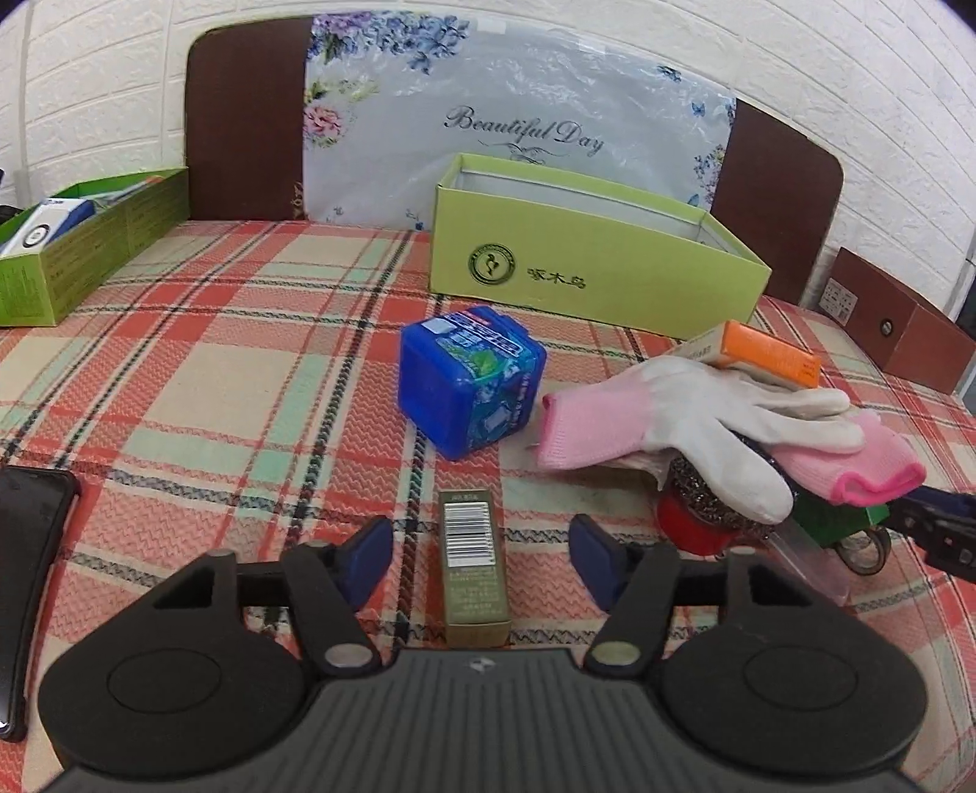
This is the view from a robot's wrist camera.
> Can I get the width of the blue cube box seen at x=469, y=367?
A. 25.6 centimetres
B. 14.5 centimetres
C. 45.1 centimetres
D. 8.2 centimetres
D
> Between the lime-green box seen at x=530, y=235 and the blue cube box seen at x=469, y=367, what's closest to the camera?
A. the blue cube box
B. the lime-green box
A
